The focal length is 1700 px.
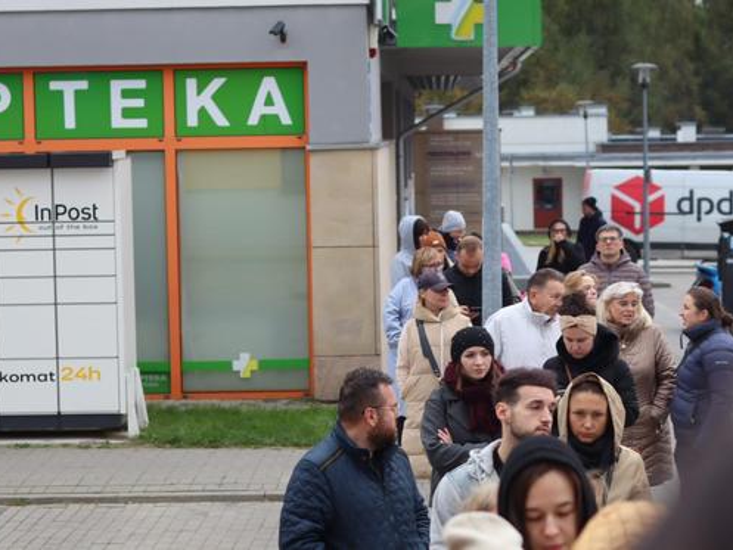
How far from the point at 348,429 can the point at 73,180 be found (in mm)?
8510

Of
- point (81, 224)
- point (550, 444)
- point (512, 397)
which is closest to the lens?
point (550, 444)

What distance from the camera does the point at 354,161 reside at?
16209 millimetres

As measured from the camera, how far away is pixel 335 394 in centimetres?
1610

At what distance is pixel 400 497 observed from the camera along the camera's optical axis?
608 centimetres

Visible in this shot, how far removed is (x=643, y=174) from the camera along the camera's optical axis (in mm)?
40622

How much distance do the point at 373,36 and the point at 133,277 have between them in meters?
3.49

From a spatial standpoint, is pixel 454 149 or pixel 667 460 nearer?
pixel 667 460

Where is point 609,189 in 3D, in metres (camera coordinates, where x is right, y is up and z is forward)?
(6.57, 2.31, 45.72)

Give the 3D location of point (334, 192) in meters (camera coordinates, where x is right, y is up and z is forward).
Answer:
(-0.31, 0.79, 16.23)

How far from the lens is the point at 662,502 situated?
4.11 feet

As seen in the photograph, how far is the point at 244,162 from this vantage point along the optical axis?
53.9ft

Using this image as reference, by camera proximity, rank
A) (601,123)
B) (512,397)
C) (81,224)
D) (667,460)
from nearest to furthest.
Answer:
(512,397) < (667,460) < (81,224) < (601,123)

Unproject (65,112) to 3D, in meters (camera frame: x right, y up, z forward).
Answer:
(-2.89, 1.56, 16.36)

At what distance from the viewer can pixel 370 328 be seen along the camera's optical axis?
1624 cm

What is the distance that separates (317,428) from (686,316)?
5820mm

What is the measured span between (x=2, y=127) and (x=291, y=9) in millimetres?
3010

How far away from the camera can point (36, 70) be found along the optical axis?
16.3m

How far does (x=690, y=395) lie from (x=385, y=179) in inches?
362

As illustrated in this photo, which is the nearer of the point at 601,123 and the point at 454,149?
the point at 454,149

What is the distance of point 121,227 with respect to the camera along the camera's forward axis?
46.8 ft

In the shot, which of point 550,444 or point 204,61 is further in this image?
point 204,61

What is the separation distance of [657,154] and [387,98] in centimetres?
4365
